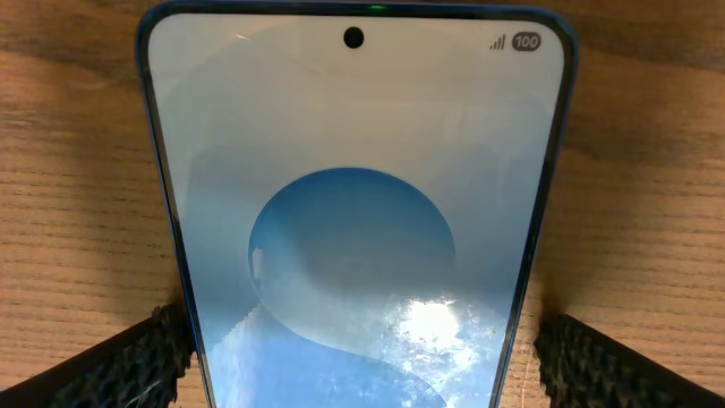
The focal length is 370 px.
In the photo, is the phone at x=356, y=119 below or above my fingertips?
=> Above
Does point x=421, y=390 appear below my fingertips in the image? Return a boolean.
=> True
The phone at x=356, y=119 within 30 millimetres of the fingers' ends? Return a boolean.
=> False
